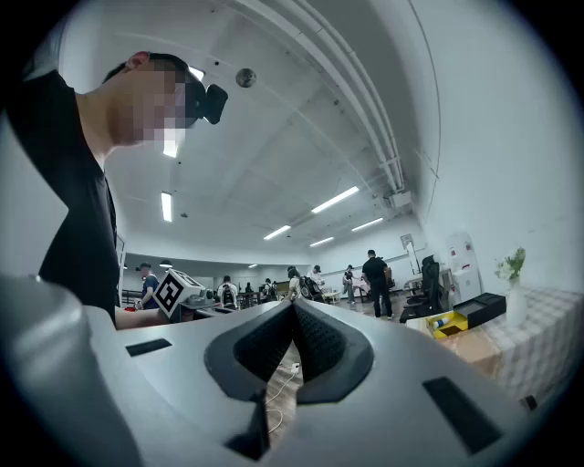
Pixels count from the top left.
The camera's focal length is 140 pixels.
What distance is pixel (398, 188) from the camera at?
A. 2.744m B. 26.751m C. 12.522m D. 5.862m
A.
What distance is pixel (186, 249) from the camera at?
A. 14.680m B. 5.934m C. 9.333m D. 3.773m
D.
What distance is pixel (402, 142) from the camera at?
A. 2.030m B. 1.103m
A.
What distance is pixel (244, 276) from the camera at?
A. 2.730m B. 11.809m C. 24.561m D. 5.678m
D.
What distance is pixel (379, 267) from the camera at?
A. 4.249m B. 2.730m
B.
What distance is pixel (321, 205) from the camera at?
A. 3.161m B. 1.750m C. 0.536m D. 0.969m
A.
